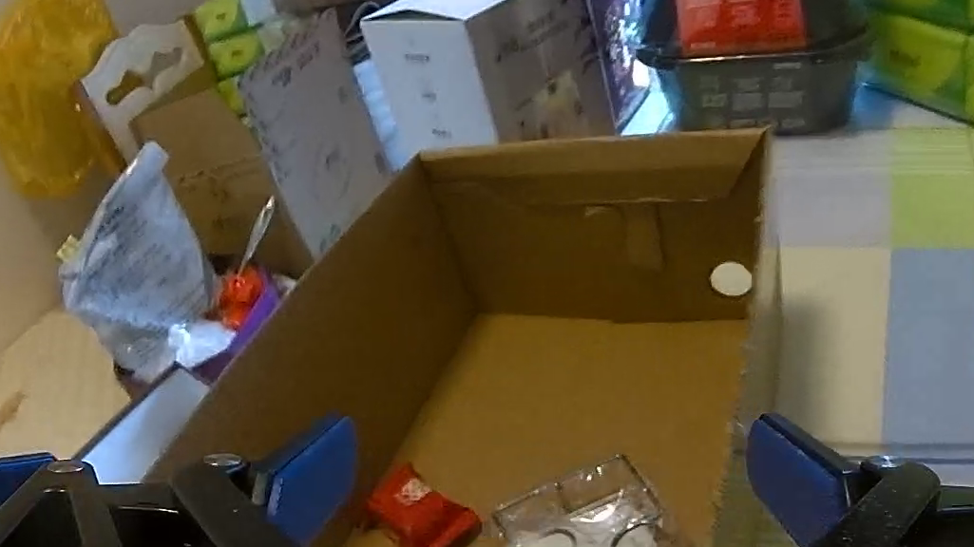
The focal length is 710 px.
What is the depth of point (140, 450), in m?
0.78
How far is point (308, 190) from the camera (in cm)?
118.0
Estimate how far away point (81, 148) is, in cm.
118.9
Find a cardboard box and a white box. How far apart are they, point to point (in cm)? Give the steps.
Cardboard box: pixel (519, 317), depth ≈ 47.3 cm
White box: pixel (487, 56), depth ≈ 48.6 cm
Gap across the image ≈ 18.3 cm
Depth gap = 48.6 − 47.3 = 1.3 cm
Distance = √(gap across the image² + depth gap²) = √(18.3² + 1.3²) = 18.3 cm
